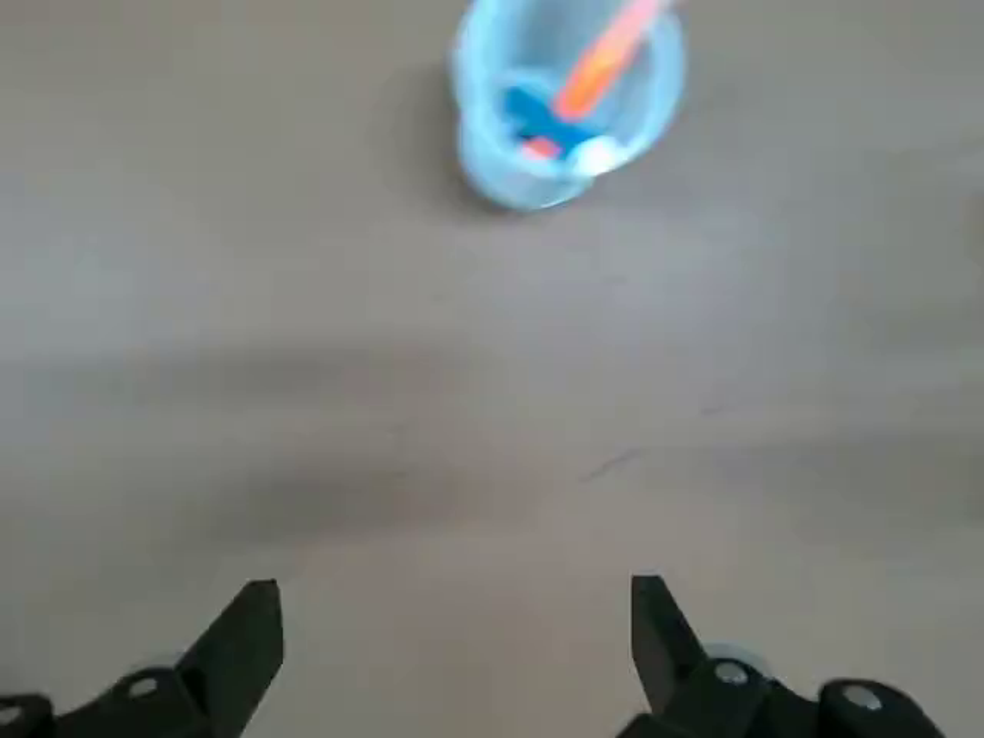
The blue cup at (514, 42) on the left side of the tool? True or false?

False

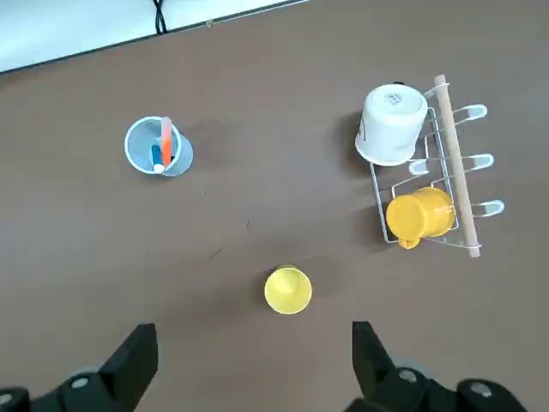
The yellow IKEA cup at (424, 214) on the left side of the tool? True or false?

False

